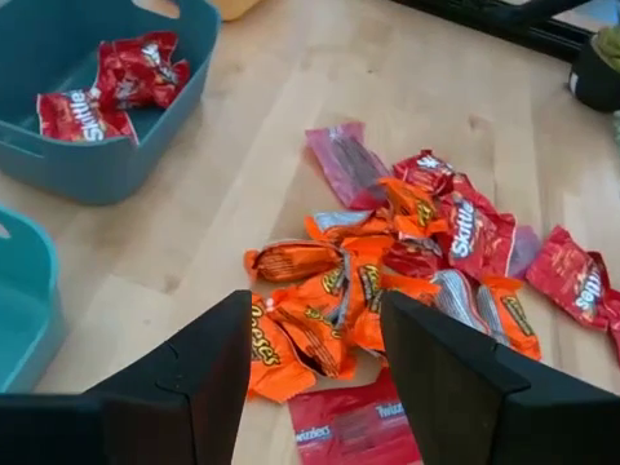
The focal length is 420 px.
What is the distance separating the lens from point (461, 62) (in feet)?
1.808

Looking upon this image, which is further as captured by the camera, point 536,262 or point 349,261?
point 536,262

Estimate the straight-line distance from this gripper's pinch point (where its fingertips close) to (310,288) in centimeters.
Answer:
18.9

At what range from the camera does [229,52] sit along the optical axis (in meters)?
0.458

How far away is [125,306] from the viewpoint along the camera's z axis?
272 mm

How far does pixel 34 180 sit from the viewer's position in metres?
0.291

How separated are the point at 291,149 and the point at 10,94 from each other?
0.234 metres

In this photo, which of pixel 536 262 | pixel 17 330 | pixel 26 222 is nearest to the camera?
pixel 26 222

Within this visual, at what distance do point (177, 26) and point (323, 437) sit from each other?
1.192 feet

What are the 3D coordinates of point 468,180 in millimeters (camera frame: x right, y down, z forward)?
(143, -47, 389)

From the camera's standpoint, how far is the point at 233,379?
8.1 cm

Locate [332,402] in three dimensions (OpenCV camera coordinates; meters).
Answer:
(0.014, 0.109, 0.267)

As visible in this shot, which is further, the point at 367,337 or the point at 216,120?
the point at 216,120

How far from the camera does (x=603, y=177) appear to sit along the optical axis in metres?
0.475

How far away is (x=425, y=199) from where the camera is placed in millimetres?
355

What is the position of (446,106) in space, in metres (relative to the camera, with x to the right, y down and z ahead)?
(0.155, -0.143, 0.487)

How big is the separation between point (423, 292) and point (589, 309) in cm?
16.3

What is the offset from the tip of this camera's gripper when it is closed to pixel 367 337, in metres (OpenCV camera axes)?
(0.031, 0.045, 0.151)

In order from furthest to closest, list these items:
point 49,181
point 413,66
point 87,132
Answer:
point 413,66, point 87,132, point 49,181

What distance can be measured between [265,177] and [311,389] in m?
0.182

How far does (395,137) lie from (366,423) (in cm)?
28.4

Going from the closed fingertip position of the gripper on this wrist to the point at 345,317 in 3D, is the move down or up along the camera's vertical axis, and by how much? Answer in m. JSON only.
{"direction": "down", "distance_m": 0.037}

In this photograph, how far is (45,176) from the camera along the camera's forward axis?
0.278 m

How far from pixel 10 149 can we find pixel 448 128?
40.5 cm

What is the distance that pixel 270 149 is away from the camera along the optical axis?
0.387 metres

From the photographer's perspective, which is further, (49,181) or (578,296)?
(578,296)

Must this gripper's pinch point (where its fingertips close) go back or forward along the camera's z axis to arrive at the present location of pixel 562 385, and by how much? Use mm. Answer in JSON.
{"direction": "back", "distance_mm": 48}
